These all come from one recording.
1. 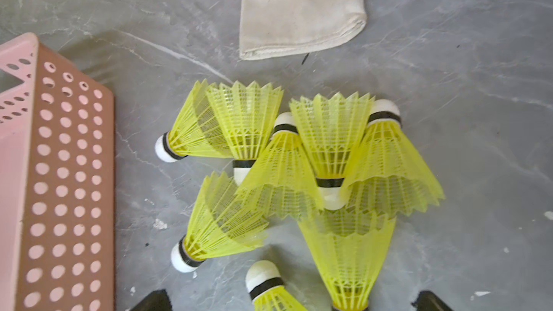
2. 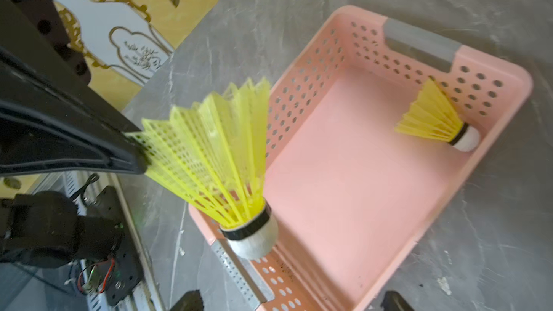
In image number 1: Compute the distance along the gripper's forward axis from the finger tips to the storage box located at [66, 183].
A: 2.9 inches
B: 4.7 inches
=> B: 4.7 inches
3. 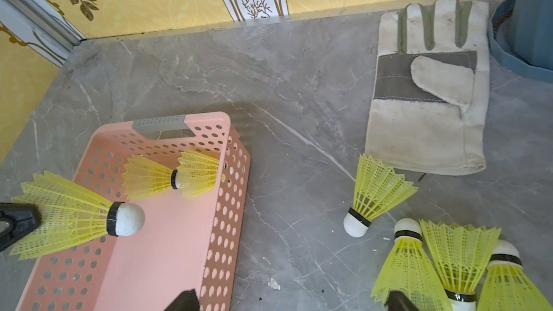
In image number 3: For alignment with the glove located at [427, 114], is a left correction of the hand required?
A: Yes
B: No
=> B: No
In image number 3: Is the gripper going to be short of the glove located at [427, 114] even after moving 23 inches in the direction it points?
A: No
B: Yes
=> A: No
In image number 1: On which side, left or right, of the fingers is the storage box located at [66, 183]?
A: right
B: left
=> B: left
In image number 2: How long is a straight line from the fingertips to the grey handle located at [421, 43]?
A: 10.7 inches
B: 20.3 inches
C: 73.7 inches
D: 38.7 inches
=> A: 10.7 inches
